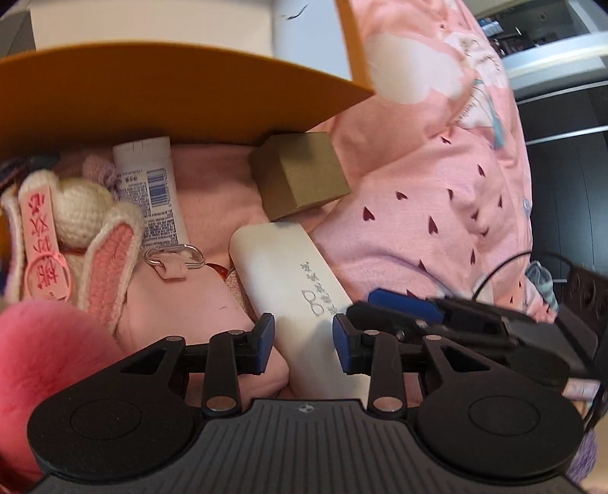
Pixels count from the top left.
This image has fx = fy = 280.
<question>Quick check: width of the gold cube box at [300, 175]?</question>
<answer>7cm</answer>
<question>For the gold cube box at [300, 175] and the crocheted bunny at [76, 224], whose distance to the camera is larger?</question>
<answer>the gold cube box</answer>
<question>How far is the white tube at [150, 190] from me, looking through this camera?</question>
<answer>16cm</answer>
